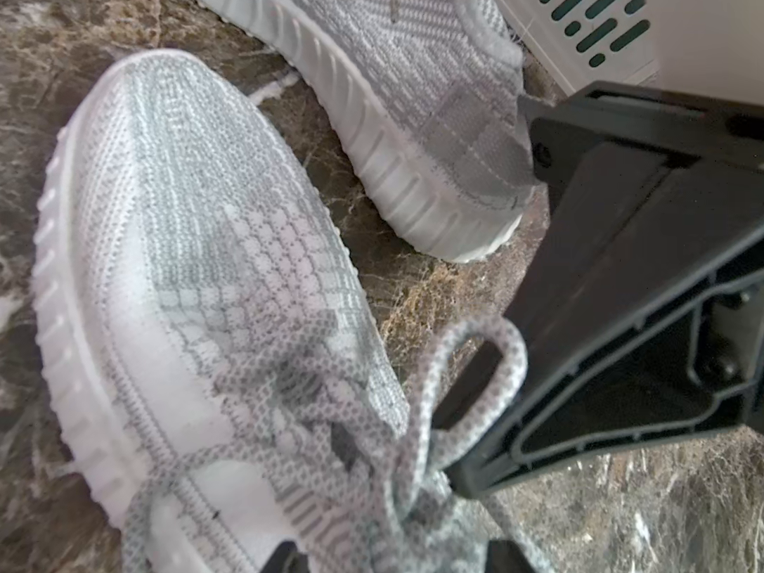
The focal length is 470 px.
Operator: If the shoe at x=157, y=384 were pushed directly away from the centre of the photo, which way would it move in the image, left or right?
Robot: left
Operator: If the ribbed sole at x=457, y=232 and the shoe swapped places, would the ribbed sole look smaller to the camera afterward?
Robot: no
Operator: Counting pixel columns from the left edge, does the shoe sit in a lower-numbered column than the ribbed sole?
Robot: yes
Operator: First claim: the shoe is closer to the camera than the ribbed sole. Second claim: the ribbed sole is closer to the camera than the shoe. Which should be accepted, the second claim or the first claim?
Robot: the first claim
